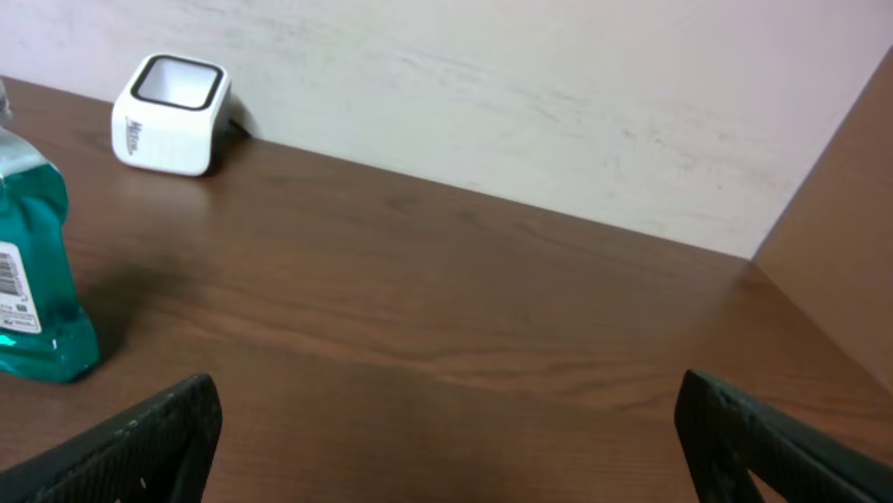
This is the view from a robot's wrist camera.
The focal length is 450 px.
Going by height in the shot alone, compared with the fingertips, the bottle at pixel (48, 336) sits higher.
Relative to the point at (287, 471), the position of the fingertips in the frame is higher.
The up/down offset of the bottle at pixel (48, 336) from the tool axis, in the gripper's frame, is 0.061 metres down.
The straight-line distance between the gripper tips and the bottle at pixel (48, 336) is 0.234 metres.
